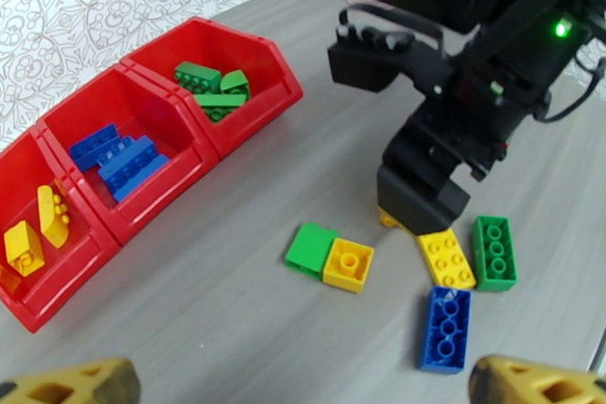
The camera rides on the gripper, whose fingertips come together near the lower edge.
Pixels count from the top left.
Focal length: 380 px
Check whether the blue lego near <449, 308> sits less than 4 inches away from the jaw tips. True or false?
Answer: false
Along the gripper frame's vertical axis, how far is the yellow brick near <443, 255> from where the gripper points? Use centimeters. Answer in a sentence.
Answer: The up/down move of the end effector in its own frame that lines it up with the yellow brick near <443, 255> is 9.2 centimeters down.
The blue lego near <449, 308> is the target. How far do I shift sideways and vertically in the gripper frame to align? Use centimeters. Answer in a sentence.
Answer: The alignment correction needed for the blue lego near <449, 308> in the gripper's frame is 11.7 centimeters to the right and 11.1 centimeters down.
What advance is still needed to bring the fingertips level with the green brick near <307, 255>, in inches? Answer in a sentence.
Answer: The approach-axis offset between the TCP and the green brick near <307, 255> is 7.5 inches.
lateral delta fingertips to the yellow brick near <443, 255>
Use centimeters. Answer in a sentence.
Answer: With respect to the gripper tips, the lateral displacement of the yellow brick near <443, 255> is 12.3 centimeters to the right.
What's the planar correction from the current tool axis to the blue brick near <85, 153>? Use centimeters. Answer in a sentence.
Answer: The sideways and vertical offset from the gripper's axis to the blue brick near <85, 153> is 23.4 centimeters to the left and 3.7 centimeters down.
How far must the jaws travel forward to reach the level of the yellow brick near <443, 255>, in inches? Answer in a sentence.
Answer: Along where the gripper points, the separation between its tips and the yellow brick near <443, 255> is 7.4 inches.
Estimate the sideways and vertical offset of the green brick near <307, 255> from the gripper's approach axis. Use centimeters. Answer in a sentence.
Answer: In gripper coordinates, pointing the fingers straight at the green brick near <307, 255> calls for a shift of 0.8 centimeters to the right and 9.1 centimeters down.
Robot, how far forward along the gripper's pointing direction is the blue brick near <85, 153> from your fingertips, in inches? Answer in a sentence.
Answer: Along where the gripper points, the separation between its tips and the blue brick near <85, 153> is 11.8 inches.
